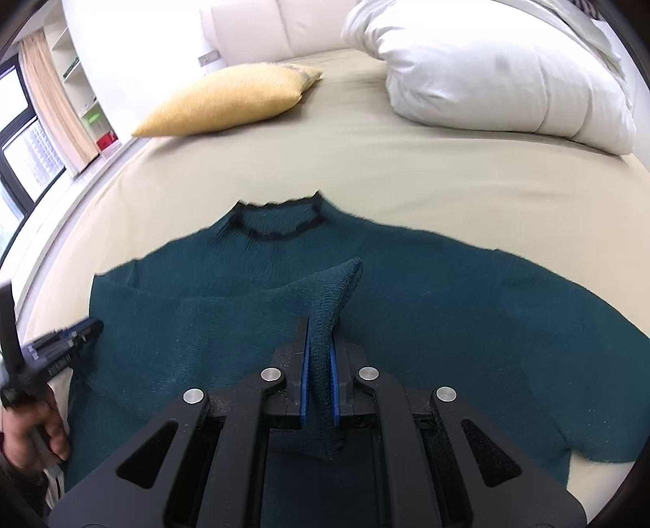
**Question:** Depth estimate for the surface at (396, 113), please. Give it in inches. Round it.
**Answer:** 15

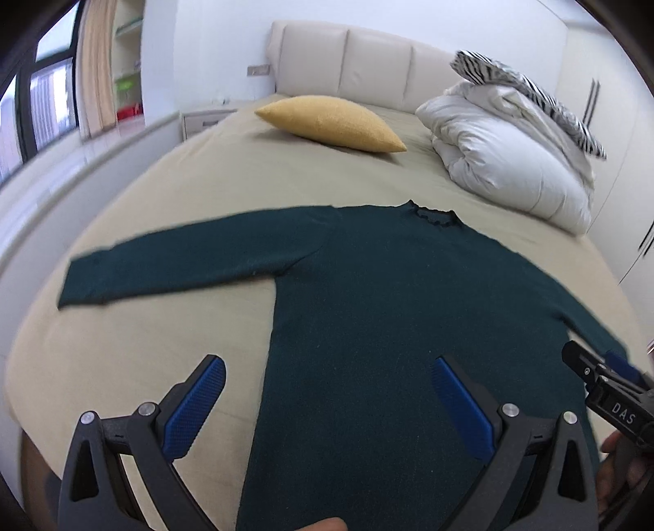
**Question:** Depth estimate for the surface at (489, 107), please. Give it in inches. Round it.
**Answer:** 19

